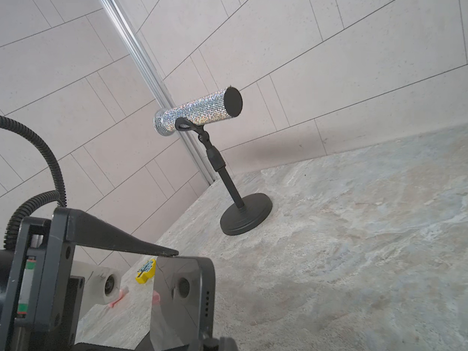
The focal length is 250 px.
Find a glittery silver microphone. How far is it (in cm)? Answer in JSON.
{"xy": [215, 107], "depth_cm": 37.6}
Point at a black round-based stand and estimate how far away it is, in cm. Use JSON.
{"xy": [240, 219], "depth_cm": 49.7}
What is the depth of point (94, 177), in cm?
67.7
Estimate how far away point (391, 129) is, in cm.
45.5
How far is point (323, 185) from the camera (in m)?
0.457
